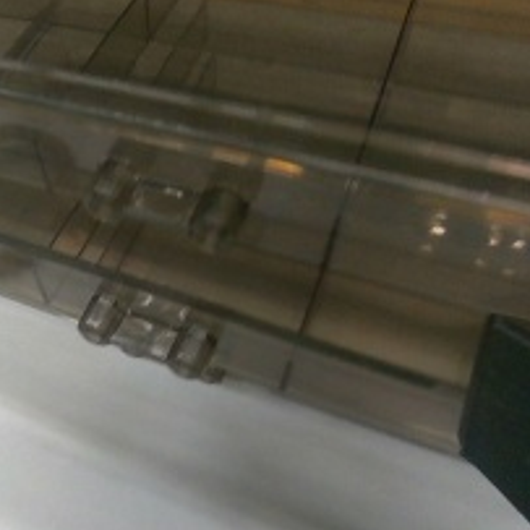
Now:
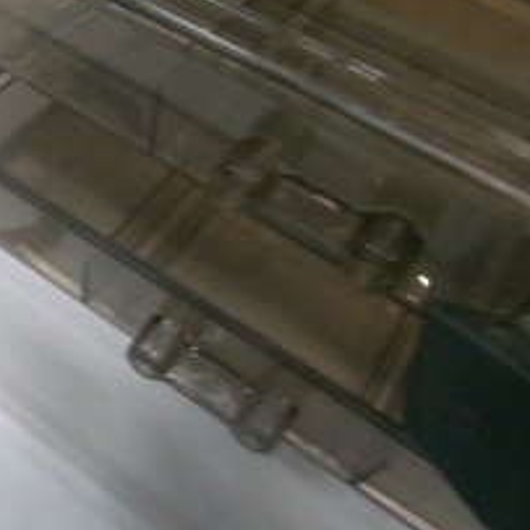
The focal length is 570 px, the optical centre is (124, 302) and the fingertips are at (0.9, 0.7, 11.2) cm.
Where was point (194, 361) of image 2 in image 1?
[132, 323]
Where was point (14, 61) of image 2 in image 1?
out of view
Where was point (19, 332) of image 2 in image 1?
[9, 363]
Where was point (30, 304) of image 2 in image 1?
[12, 337]
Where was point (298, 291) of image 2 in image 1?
[225, 263]
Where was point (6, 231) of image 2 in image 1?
out of view
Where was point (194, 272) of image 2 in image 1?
[135, 272]
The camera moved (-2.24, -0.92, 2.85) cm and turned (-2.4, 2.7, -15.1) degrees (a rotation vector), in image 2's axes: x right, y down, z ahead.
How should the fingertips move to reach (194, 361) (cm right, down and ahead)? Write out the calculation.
Same point in image 1: (132, 323)
Lens distortion: small
Without the rotation = (132, 323) rotated by (2.4, -2.7, 15.1) degrees = (103, 297)
Disparity in x = 103 − 194 = -91 px
Pixels from centre = 103 − 124 = -21 px
Depth = (focal length × move right − pixels from centre × move ahead) / disparity = (570 × (-2.24) − (-21) × 2.85) / (-91) = (-1276.8 − (-59.85)) / (-91) = -1216.95 / (-91) = 13.4 cm
Right of the camera = (x − centre x) × depth / focal length = (194 − 124) × 13.4 / 570 = 1.6 cm
Down from the camera = (y − centre y) × depth / focal length = (361 − 302) × 13.4 / 570 = 1.4 cm
Offset = (right, down, depth) − fingertips = (1.6, 1.4, 13.4) − (0.9, 0.7, 11.2) = (0.7, 0.7, 2.2) cm
Would closing now pinch that exact spot? no
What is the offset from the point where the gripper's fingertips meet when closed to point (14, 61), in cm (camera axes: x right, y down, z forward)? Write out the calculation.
Same point in image 1: out of view, so can't triangulate
Depth by eye ≈ 12.3 cm
Right of the camera = (x − centre x) × depth / focal length = (14 − 124) × 12.3 / 570 = -2.4 cm
Down from the camera = (y − centre y) × depth / focal length = (61 − 302) × 12.3 / 570 = -5.2 cm
Offset = (right, down, depth) − fingertips = (-2.4, -5.2, 12.3) − (0.9, 0.7, 11.2) = (-3.3, -5.9, 1.1) cm
Would closing now pinch that exact spot? no
